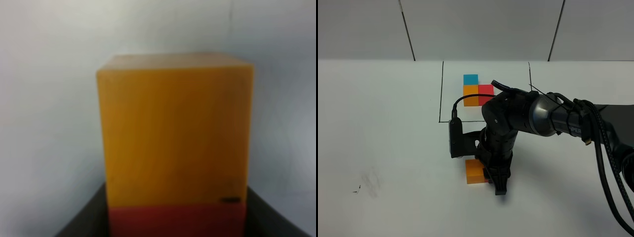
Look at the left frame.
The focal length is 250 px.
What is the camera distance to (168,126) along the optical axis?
7.2 centimetres

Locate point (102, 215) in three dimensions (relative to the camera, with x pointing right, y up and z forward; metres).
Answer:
(-0.018, -0.034, 0.079)

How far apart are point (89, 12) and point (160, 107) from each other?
5.6 cm

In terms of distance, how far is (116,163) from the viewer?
75 mm

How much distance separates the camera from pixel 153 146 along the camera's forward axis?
7.3 cm

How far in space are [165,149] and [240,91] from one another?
0.027 meters

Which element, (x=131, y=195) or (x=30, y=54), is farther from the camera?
(x=30, y=54)

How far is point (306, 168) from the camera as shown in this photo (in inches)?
5.09

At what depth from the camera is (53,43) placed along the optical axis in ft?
0.335

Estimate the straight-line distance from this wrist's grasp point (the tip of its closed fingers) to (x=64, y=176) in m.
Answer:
0.051

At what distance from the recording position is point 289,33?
10.8 centimetres

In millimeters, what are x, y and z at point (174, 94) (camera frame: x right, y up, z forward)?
(5, 4, 70)

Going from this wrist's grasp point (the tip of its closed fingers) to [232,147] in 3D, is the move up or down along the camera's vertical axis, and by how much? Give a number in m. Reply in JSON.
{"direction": "up", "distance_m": 0.027}

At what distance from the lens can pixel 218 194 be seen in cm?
8.0

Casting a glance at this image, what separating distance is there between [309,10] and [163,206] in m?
0.100

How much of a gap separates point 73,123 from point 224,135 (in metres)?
0.070

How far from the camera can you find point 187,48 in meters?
0.107

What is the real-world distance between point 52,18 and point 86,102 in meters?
0.036

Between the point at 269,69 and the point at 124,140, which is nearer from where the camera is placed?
the point at 124,140

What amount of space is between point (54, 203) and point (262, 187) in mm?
107

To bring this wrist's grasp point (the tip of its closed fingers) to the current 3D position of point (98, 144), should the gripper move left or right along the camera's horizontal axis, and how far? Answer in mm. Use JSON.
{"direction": "left", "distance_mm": 33}

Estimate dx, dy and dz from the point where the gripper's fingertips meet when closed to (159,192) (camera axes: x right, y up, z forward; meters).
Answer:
(-0.005, 0.013, -0.038)

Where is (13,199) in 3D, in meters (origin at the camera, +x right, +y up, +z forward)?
(-0.071, -0.044, 0.122)

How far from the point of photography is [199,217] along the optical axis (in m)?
0.081
